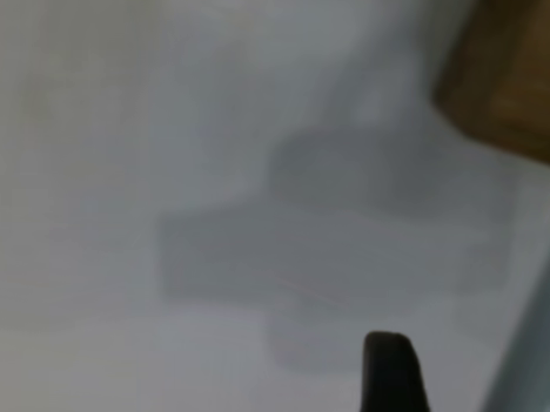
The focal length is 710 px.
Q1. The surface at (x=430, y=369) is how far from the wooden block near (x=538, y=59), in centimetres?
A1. Just about 8.3 cm.

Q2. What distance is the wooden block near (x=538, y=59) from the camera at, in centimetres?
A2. The depth is 12.2 cm.

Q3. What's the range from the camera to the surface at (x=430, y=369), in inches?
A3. The camera is 6.8 in from the surface at (x=430, y=369).

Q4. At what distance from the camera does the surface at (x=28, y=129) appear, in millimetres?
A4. The surface at (x=28, y=129) sits about 150 mm away.

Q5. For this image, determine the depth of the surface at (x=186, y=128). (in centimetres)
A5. Maybe 15.1 cm.

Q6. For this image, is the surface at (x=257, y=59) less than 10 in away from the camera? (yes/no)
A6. Yes.

